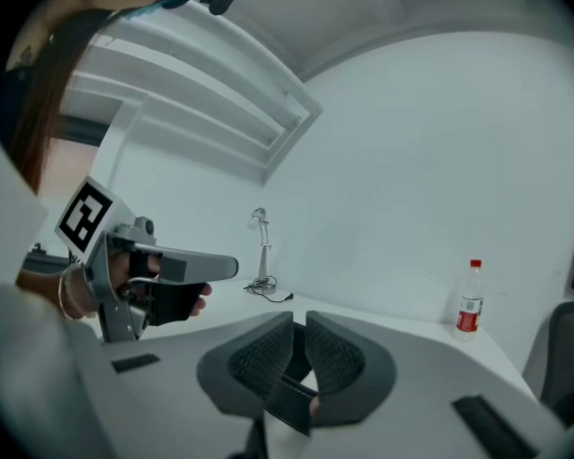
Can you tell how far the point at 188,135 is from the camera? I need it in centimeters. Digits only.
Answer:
79.5
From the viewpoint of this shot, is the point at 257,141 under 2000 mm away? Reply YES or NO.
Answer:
YES.
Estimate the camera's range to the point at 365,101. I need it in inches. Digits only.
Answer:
25.5
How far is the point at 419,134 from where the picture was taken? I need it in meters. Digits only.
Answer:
0.458
